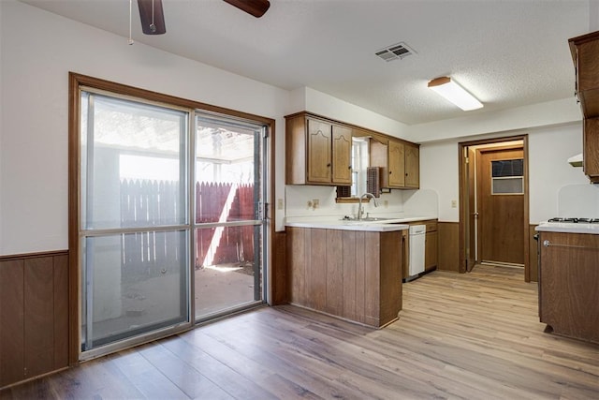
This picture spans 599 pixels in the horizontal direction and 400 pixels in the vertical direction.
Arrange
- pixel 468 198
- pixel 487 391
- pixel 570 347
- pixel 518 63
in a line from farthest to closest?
pixel 468 198, pixel 518 63, pixel 570 347, pixel 487 391

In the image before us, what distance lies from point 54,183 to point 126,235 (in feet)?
2.10

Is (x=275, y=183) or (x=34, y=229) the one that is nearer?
(x=34, y=229)

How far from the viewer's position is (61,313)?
227cm

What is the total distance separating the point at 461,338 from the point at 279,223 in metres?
2.05

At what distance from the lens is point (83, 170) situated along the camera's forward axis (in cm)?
245

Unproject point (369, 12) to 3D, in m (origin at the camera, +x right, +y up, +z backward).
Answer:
(0.48, 1.29, -2.25)

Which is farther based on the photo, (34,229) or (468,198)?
(468,198)

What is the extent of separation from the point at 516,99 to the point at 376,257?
9.90 ft

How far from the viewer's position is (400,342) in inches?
104

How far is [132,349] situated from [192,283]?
690 mm

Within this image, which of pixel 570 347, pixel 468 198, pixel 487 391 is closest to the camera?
pixel 487 391

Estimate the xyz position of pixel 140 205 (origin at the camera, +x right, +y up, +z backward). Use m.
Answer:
(-1.33, -0.05, -2.74)

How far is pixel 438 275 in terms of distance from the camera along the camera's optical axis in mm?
5047

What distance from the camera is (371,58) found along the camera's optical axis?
2977 millimetres

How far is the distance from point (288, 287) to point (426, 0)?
295 cm

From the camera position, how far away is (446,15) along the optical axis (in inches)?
89.9

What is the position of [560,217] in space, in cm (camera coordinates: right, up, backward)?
(347, -24, -434)

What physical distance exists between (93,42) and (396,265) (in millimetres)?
3144

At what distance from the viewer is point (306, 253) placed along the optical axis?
354 cm

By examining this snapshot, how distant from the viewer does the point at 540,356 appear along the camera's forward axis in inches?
93.8

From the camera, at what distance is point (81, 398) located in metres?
1.92
